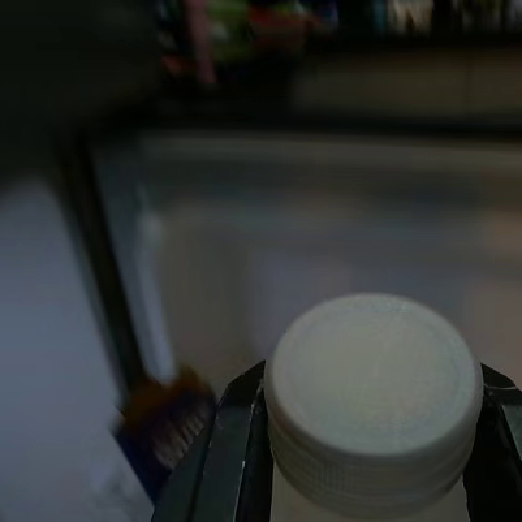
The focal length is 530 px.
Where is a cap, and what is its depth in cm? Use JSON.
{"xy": [375, 392], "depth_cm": 8.1}
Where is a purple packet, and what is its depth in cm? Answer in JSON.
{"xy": [165, 422], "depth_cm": 19.9}
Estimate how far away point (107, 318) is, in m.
0.243
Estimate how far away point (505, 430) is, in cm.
7.7
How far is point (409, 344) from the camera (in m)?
0.087
